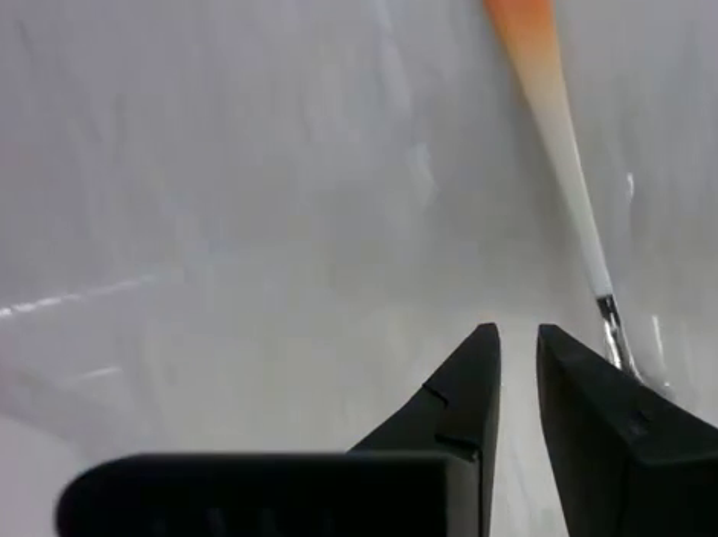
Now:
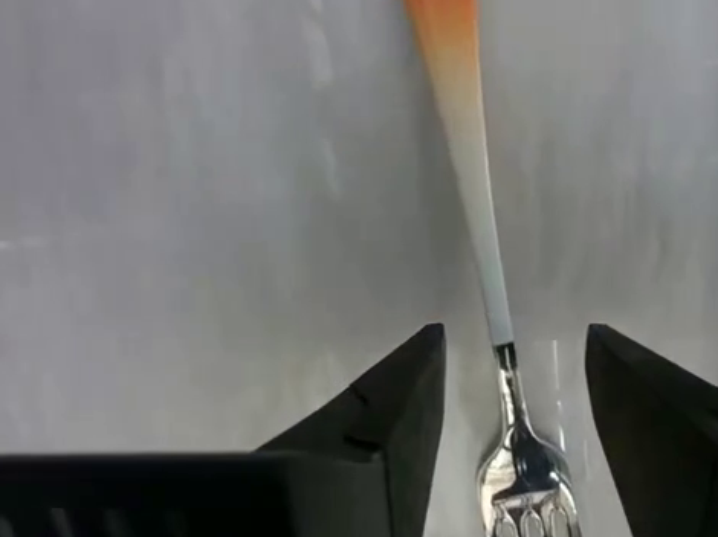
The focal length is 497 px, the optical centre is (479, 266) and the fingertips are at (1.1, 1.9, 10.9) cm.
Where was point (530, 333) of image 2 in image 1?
[629, 286]
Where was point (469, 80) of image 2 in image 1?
[557, 85]
